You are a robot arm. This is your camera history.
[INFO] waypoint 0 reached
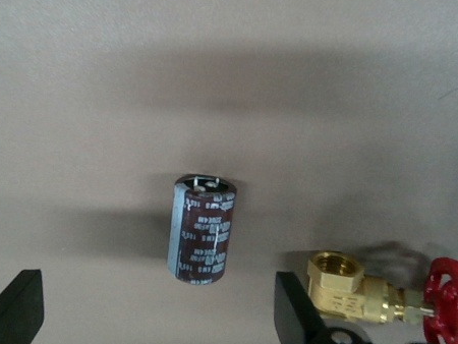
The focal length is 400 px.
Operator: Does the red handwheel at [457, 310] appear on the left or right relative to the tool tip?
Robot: Right, judging by the image.
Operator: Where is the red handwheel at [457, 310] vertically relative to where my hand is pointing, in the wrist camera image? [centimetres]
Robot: Just 1.0 centimeters down.
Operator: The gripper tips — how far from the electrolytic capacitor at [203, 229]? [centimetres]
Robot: About 3.5 centimeters from the electrolytic capacitor at [203, 229].
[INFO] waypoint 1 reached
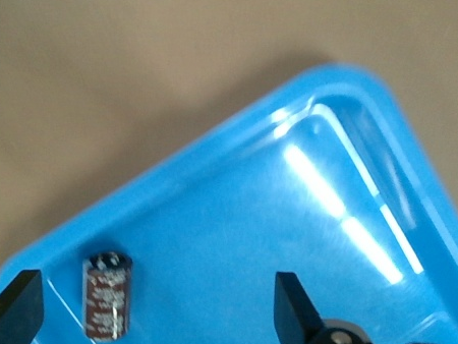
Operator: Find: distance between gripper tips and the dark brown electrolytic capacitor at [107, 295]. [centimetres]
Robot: 7.9 centimeters from the fingertips.
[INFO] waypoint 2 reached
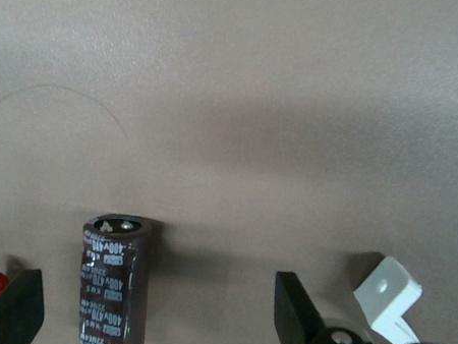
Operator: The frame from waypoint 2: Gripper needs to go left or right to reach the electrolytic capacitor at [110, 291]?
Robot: Left, that's it.
